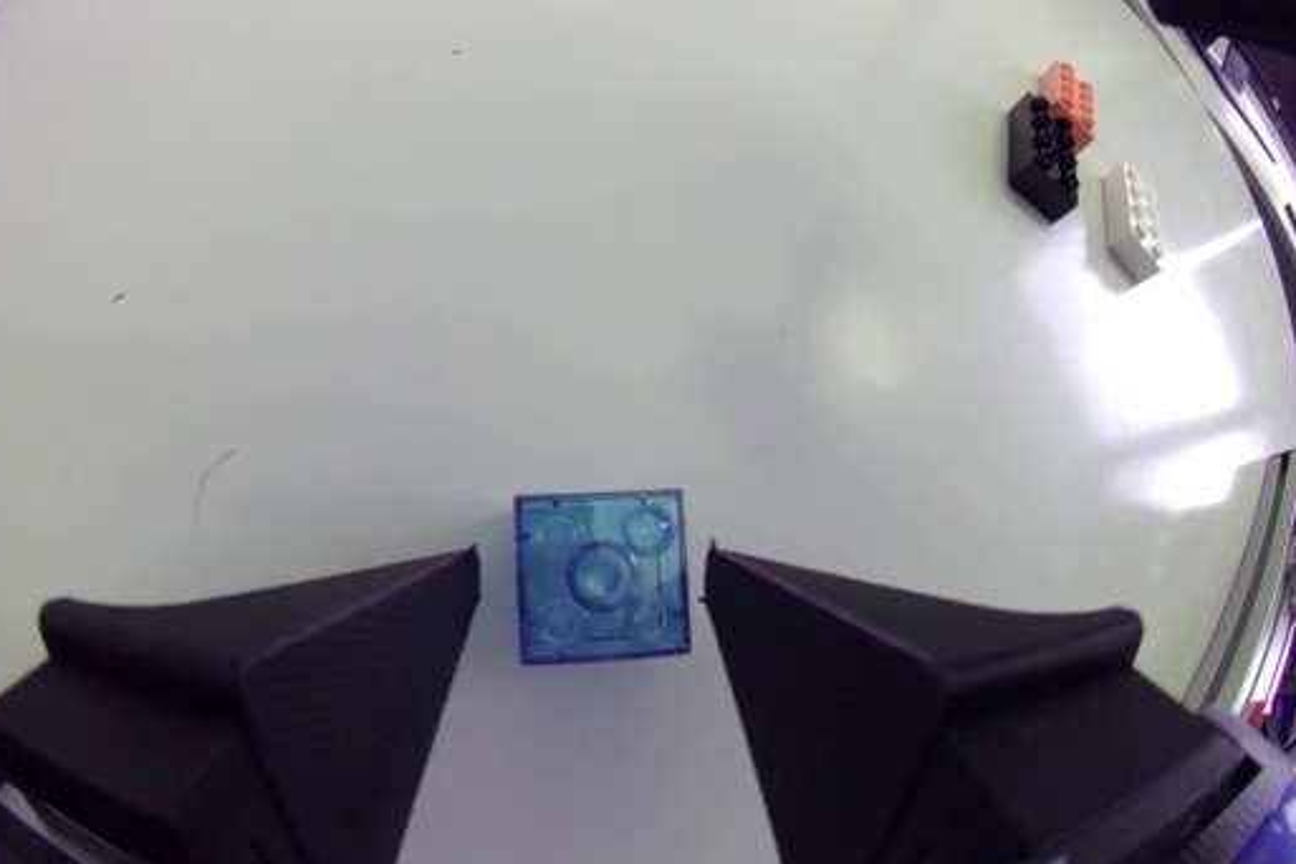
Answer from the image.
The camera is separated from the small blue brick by 114 millimeters.
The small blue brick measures 34 millimeters across.
